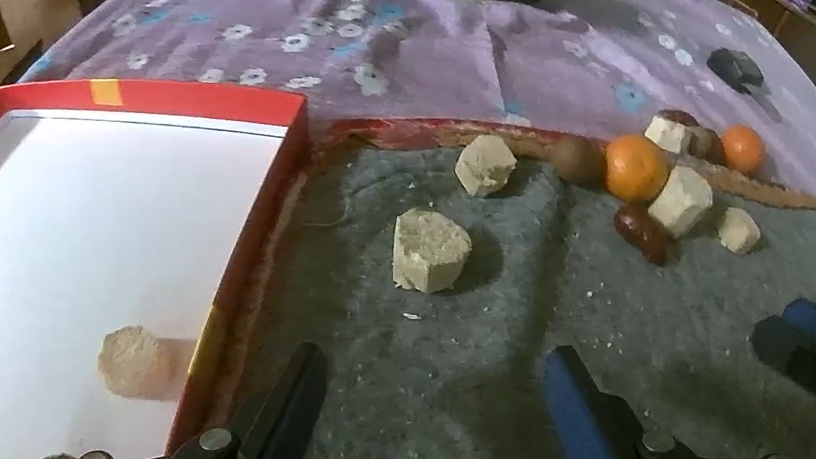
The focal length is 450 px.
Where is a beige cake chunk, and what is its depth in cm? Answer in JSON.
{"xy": [429, 251], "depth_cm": 16.2}
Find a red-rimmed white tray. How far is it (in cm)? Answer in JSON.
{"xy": [85, 209], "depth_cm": 17.3}
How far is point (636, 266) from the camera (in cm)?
19.2
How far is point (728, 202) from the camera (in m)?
0.225
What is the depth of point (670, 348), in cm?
16.9
